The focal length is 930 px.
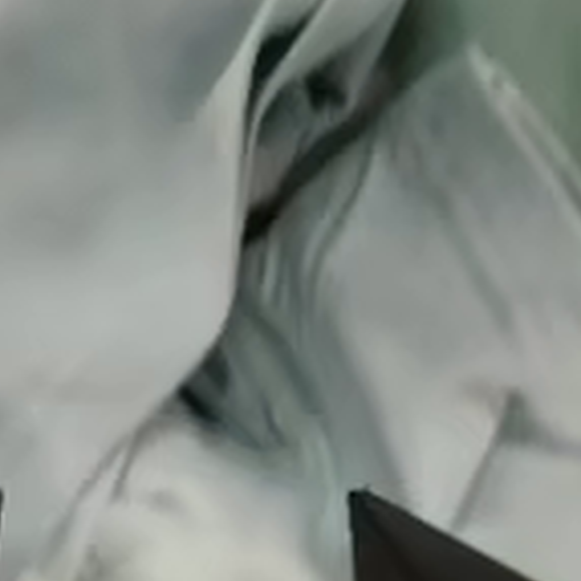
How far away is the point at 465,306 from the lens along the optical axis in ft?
0.73

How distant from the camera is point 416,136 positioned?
8.66 inches

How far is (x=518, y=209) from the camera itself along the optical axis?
0.21 m

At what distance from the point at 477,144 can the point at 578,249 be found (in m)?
0.03

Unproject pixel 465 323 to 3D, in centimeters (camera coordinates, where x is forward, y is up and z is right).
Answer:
(22.3, -0.8, 4.0)

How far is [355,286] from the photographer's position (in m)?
0.23

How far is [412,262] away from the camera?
226 millimetres

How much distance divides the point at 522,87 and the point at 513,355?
0.06 meters

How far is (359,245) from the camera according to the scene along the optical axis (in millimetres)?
231

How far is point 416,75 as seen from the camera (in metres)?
0.22

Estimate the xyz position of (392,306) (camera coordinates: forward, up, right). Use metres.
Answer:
(0.231, -0.004, 0.024)

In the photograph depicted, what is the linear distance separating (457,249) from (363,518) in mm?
69

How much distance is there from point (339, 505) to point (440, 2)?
129 millimetres

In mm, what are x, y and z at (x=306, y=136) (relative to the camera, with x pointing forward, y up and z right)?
(234, 38, 4)

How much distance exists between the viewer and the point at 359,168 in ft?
0.75

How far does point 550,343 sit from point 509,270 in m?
0.02

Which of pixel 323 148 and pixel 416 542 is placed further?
pixel 323 148

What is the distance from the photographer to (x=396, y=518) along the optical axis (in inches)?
7.09
